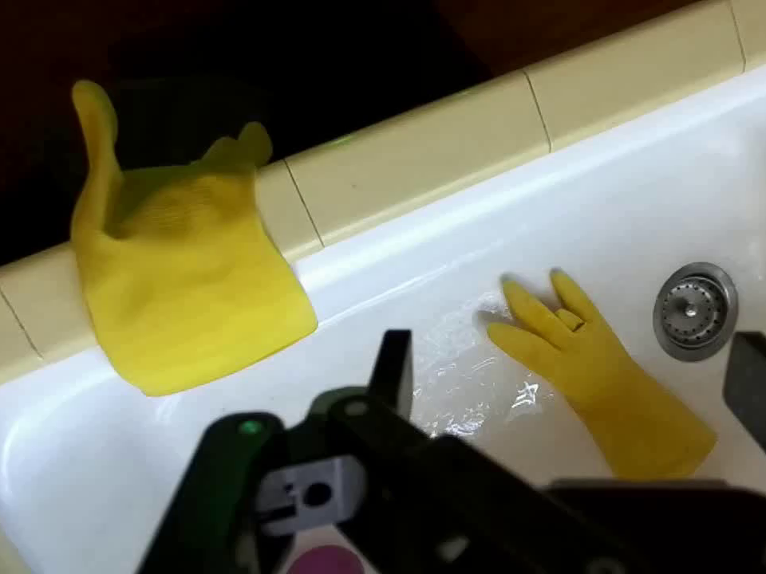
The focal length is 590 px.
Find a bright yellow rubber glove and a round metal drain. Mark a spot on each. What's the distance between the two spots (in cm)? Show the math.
Bright yellow rubber glove: at (653, 437), depth: about 63.1 cm
Round metal drain: at (695, 304), depth: about 65.7 cm
Gap across the image: about 15.4 cm
Depth gap = 65.7 - 63.1 = 2.6 cm
Straight-line distance = sqrt(gap across the image^2 + depth gap^2) = sqrt(15.4^2 + 2.6^2) = 15.6 cm
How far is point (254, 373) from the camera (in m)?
0.515
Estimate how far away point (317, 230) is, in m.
0.335
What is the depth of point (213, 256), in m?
0.316
